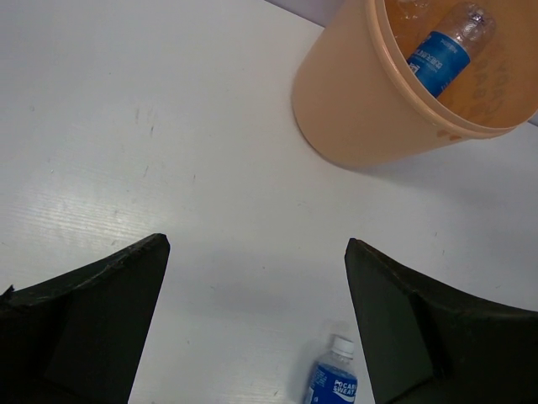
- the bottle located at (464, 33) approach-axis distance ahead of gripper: 33.0 cm
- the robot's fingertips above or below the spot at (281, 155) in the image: below
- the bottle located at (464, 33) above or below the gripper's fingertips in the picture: above
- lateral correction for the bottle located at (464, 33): right 23.9 cm
